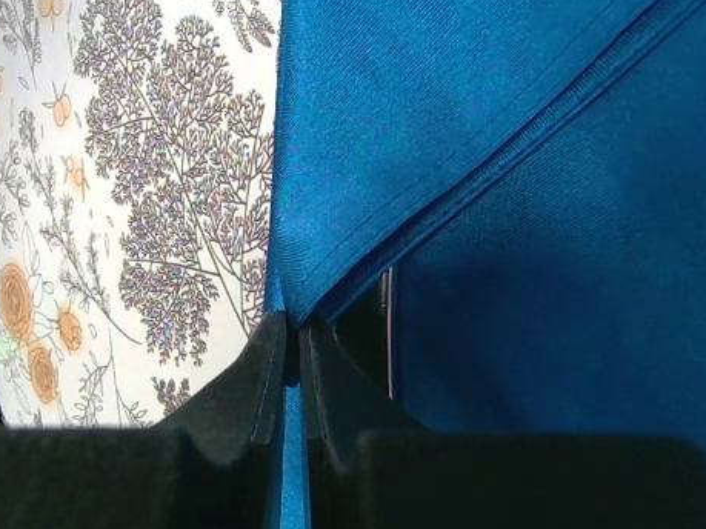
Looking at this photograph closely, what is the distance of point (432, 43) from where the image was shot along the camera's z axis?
0.13 metres

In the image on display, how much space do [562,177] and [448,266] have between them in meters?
0.03

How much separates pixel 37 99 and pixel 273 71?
0.480ft

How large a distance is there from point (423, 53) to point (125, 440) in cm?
11.6

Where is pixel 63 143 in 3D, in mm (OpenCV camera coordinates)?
(-121, -51, 241)

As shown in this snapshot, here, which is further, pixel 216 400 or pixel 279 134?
pixel 279 134

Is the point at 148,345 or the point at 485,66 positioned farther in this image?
the point at 148,345

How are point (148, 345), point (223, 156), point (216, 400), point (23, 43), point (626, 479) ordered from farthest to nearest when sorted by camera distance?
point (23, 43)
point (148, 345)
point (223, 156)
point (216, 400)
point (626, 479)

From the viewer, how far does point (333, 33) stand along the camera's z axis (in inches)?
5.54

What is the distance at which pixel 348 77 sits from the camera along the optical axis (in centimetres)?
14.0

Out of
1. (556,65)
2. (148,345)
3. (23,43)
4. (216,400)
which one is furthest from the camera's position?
(23,43)

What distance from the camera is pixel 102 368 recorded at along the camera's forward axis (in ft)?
0.79

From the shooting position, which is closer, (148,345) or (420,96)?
(420,96)

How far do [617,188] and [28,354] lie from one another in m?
0.27

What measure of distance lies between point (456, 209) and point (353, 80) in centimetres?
3.9

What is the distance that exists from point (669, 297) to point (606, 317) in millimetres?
11

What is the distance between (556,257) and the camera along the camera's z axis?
122 millimetres

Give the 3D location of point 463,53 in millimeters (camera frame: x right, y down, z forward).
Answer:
(23, -44, 127)

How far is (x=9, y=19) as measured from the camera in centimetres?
26.2

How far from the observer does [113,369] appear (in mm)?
234

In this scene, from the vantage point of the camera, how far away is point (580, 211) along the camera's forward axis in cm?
11.8

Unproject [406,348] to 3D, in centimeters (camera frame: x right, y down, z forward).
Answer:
(1.2, 2.0, 14.5)

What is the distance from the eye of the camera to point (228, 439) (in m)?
0.07
